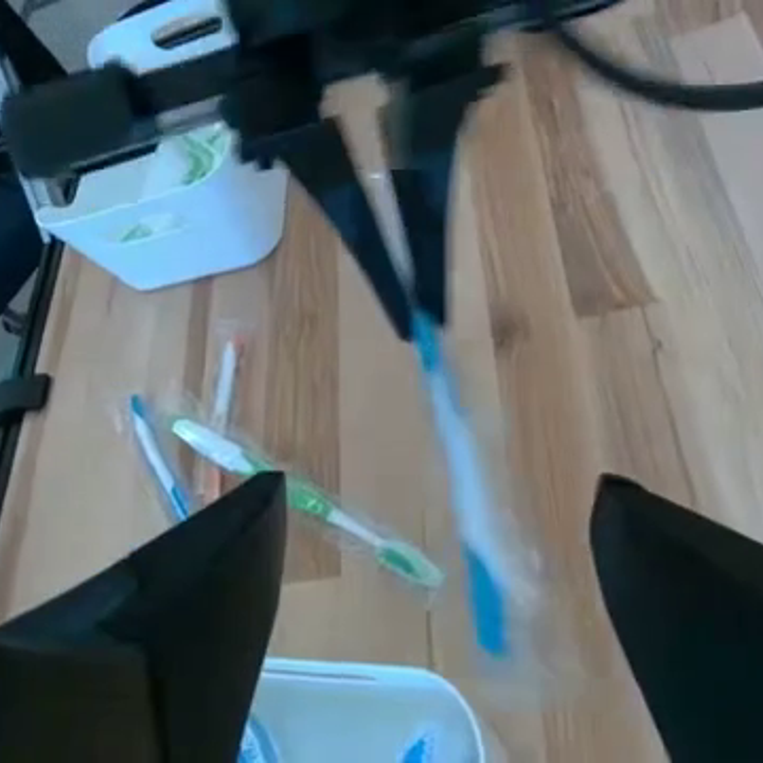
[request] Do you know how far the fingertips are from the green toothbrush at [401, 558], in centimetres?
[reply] I'd put it at 22.6 centimetres.
